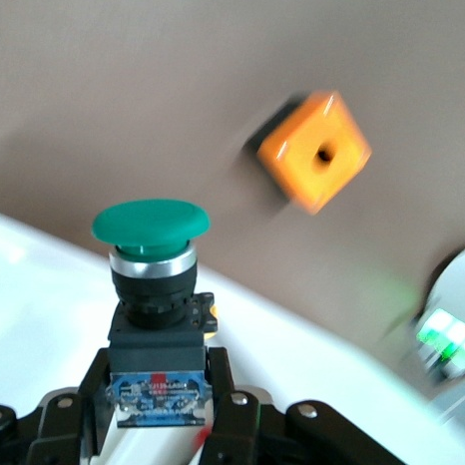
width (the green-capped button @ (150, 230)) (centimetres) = 4
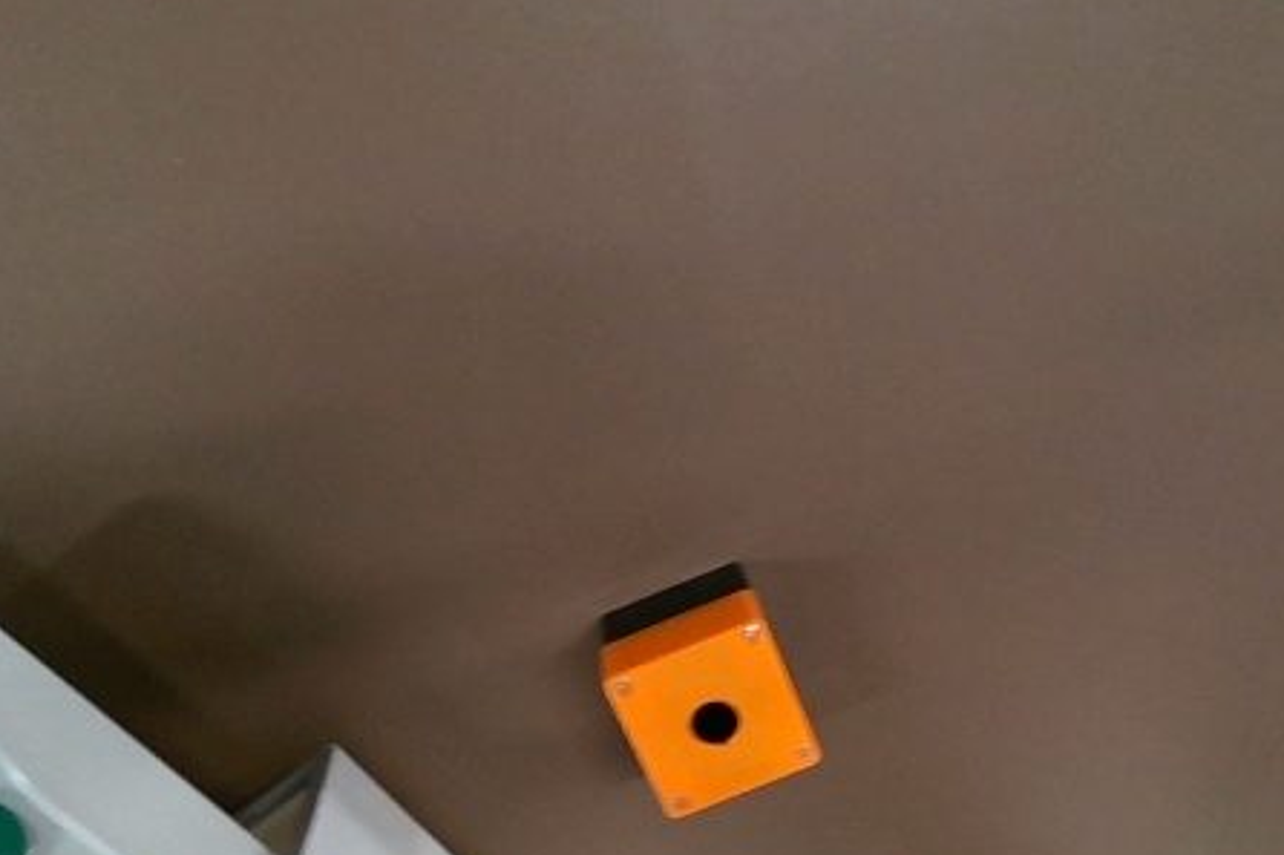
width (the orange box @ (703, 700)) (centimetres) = 7
